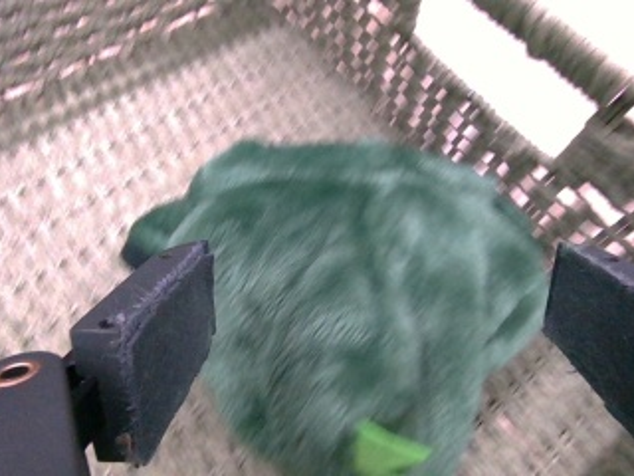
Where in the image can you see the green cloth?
[359, 298]

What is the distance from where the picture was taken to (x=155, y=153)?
247mm

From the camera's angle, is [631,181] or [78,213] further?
[78,213]

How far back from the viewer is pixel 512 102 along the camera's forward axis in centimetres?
25.8

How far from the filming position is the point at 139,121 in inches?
10.10

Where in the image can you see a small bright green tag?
(389, 449)

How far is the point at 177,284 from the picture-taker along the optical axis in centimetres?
8.2

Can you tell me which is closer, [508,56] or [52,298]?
[52,298]

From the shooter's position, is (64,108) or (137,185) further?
(64,108)

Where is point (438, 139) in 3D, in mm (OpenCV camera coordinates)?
(61, -49, 213)

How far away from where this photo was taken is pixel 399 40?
0.200 metres

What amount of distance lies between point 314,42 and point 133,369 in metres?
0.249

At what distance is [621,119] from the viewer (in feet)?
0.411

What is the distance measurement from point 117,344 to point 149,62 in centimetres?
25.6

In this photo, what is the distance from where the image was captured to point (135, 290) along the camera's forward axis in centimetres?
7.6

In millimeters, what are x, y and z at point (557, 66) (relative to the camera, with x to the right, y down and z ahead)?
(76, -54, 131)

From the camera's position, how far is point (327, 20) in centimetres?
24.3

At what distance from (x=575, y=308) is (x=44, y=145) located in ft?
0.897

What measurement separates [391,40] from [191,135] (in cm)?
12.3
